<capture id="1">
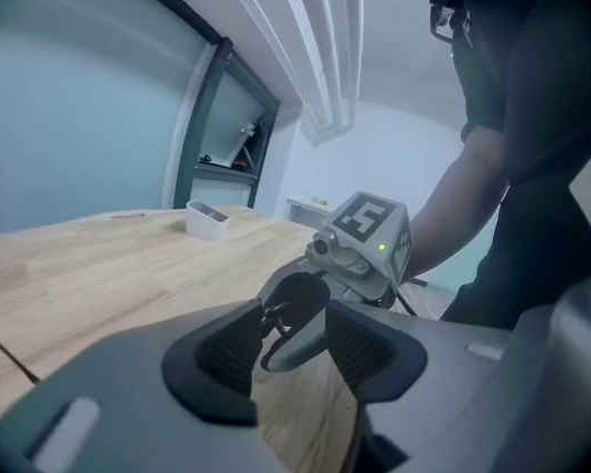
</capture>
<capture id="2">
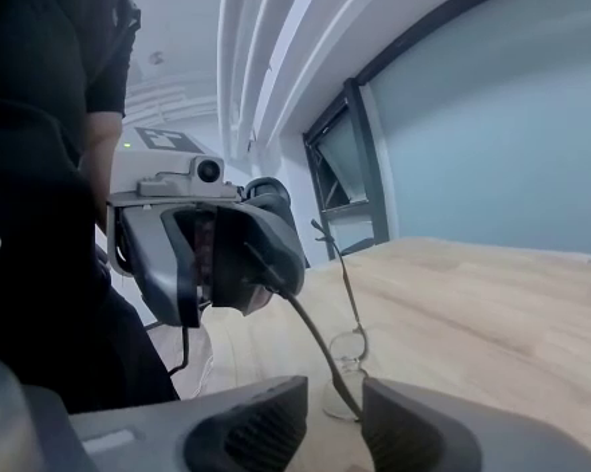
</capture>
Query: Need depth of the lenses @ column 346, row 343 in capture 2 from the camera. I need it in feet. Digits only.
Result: 0.7
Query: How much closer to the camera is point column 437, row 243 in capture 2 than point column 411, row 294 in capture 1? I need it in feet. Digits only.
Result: 5.1
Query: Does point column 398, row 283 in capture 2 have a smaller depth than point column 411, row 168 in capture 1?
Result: yes
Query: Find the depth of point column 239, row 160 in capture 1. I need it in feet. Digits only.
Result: 5.9
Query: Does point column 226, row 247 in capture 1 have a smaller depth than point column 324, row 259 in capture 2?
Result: yes
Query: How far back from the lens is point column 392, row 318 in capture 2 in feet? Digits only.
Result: 0.8
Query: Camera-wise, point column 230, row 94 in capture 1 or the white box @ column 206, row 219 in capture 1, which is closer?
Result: white box @ column 206, row 219 in capture 1
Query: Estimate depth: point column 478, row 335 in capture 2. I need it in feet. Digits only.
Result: 0.5
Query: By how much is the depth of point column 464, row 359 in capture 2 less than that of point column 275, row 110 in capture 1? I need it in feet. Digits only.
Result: 4.8
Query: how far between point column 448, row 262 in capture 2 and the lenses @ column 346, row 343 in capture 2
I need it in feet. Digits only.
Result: 1.1
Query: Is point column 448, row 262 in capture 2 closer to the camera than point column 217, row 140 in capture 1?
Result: yes
